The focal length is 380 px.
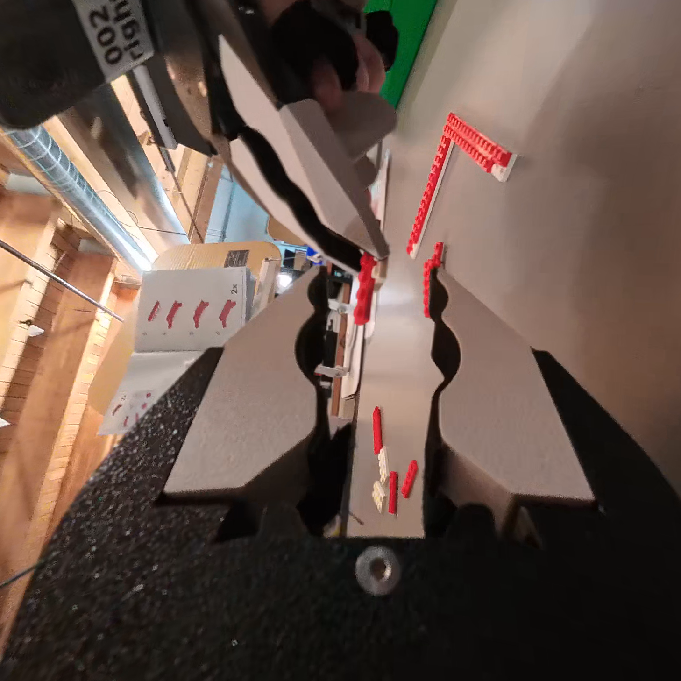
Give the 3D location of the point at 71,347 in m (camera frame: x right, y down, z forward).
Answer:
(-2.855, 0.017, 4.385)

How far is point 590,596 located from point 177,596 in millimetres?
52

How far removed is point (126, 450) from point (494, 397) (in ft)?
0.237

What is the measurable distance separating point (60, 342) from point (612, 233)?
5.236 m

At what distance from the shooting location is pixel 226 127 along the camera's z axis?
18.1 centimetres

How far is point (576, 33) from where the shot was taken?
15.0 cm

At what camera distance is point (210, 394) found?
0.085 m

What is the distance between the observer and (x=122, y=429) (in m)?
0.531

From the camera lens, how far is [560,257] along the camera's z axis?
0.148m

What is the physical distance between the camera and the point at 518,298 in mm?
177

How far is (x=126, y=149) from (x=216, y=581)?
409.5cm

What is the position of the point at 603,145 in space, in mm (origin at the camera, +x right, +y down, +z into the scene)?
(102, -76, 129)

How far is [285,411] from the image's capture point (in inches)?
3.14

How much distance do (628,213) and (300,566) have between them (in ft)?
0.466

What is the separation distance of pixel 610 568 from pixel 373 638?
1.38 inches

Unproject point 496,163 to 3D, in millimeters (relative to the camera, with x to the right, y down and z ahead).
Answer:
(93, -106, 204)

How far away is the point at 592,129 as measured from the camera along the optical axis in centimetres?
13.5

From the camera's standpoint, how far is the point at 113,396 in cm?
56.7
